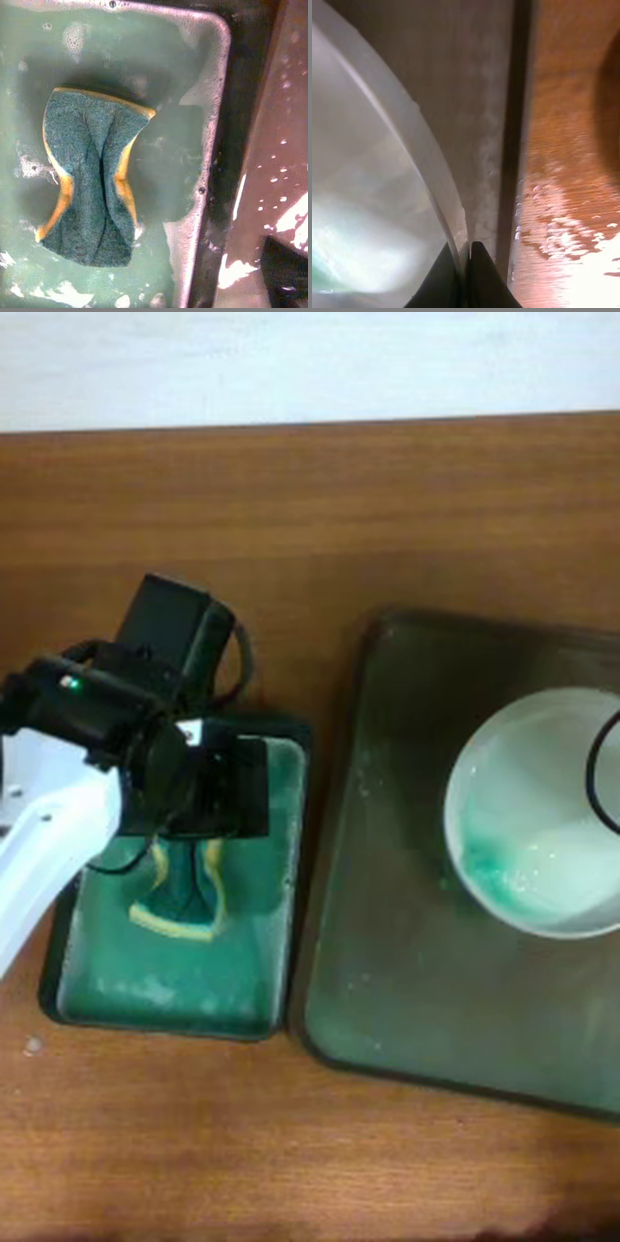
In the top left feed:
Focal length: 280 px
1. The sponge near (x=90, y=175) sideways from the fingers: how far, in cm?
2.5cm left
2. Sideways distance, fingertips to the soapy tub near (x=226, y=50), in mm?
69mm right
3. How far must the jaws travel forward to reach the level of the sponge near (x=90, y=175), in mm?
89mm
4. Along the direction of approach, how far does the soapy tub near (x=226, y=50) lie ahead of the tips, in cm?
13.9cm
